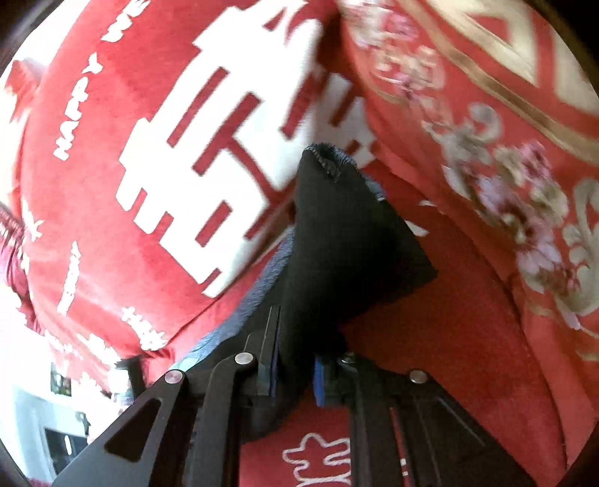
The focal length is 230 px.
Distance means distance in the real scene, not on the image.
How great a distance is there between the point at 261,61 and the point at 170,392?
0.870 feet

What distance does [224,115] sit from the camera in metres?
0.206

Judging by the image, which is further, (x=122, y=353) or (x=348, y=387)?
(x=122, y=353)

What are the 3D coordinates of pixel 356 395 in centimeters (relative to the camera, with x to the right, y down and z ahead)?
(1.9, 4.4, 6.1)

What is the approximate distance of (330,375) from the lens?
74 millimetres

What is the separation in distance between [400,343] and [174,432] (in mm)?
147

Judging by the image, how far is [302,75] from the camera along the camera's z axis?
17.7cm

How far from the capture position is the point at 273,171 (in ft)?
0.769

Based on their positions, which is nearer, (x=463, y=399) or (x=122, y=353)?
(x=463, y=399)

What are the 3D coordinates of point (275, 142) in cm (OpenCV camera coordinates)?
(-1.9, -11.6, 22.0)

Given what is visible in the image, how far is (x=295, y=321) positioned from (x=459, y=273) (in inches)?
4.91

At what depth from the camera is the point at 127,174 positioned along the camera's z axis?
0.235 meters

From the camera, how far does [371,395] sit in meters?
0.058

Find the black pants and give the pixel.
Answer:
(347,239)

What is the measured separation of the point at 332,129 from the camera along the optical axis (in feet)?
0.772

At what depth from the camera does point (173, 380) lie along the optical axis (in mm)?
64

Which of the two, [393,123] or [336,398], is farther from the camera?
[393,123]

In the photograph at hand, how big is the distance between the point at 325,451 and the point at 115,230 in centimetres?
39.4
